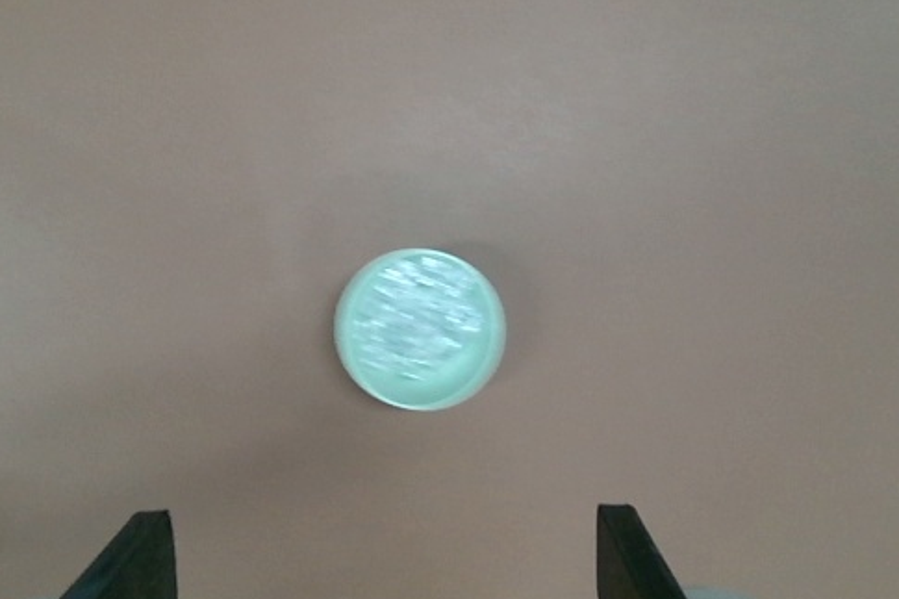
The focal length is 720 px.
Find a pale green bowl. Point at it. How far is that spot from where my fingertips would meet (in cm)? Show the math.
Where the fingertips would meet: at (387, 520), depth ~ 16.4 cm
Pale green bowl: at (443, 384), depth ~ 62.9 cm
Forward = object depth - fingertip depth = 62.9 - 16.4 = 46.5 cm
Right of the fingertips ~ 1.9 cm
Down from the fingertips ~ 5.0 cm
Total distance = sqrt(forward**2 + right**2 + down**2) = sqrt(46.5**2 + 1.9**2 + 5.0**2) = 46.8 cm
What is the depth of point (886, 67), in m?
0.665
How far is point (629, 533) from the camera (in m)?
0.131
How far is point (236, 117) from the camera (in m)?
0.637
